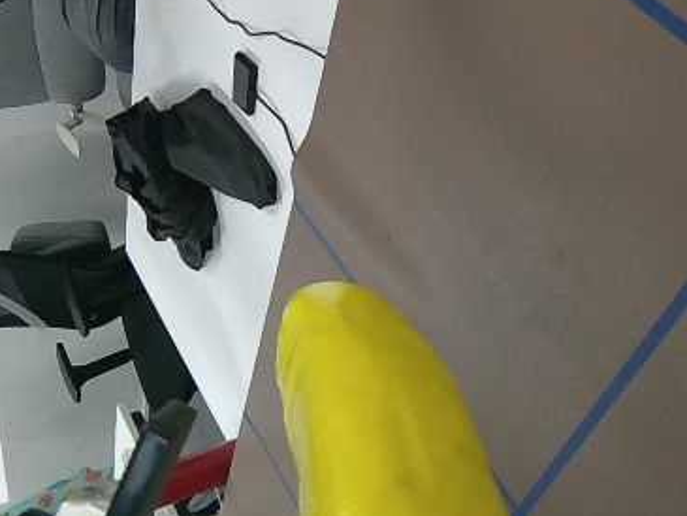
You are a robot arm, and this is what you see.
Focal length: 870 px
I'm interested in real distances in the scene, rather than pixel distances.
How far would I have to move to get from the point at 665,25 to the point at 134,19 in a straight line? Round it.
The direct distance between the point at 665,25 and the point at 134,19 works out to 116 cm.
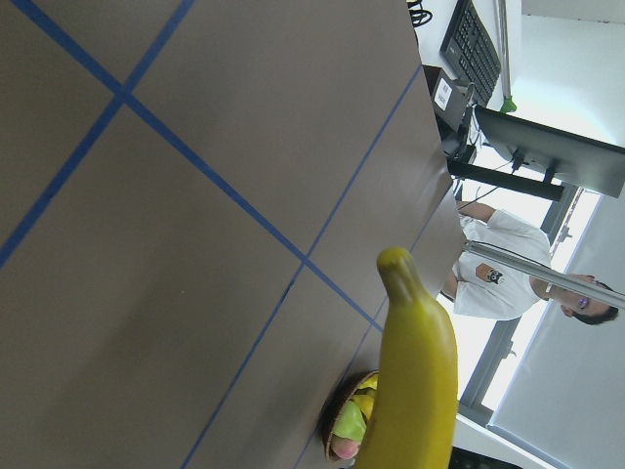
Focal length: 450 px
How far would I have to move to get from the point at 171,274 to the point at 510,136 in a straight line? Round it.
The direct distance between the point at 171,274 and the point at 510,136 works out to 88 cm.
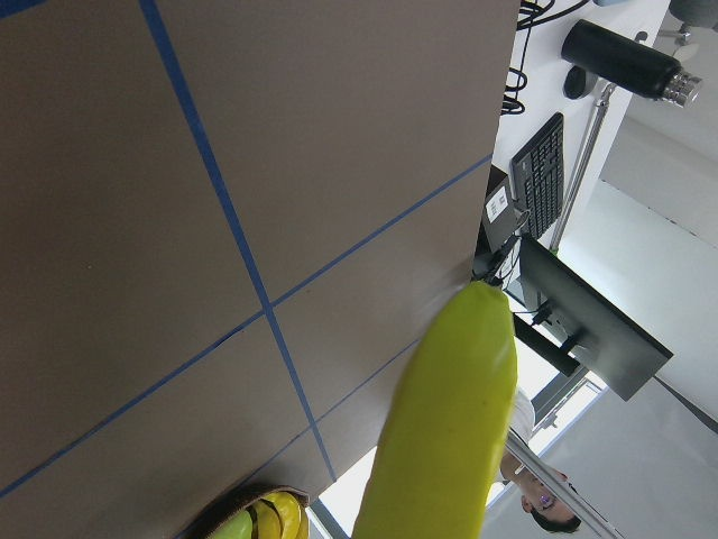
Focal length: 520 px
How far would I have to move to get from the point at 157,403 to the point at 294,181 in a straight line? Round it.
The direct distance between the point at 157,403 and the point at 294,181 works out to 30 cm.
